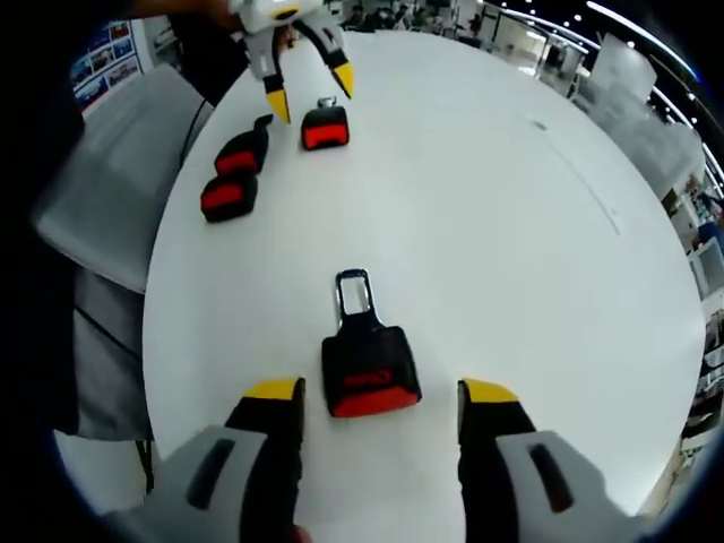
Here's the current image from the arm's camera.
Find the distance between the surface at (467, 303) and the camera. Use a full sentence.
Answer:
Measured from the camera, the surface at (467, 303) is 163 mm away.
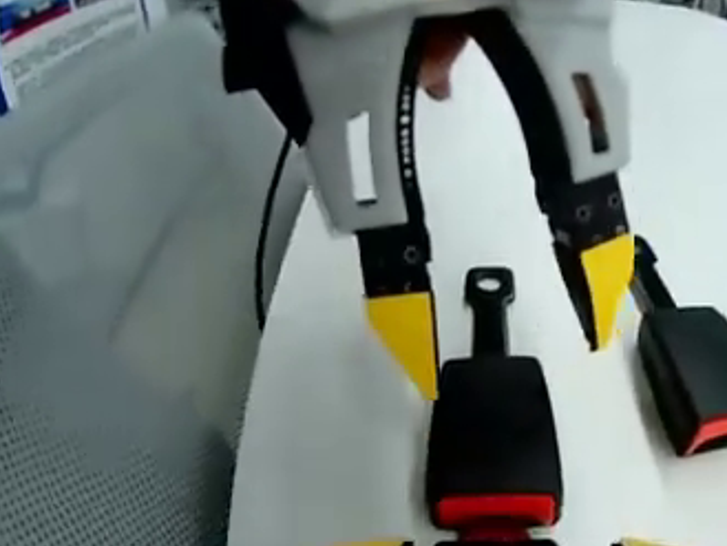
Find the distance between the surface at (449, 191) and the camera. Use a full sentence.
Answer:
Measured from the camera, the surface at (449, 191) is 355 mm away.
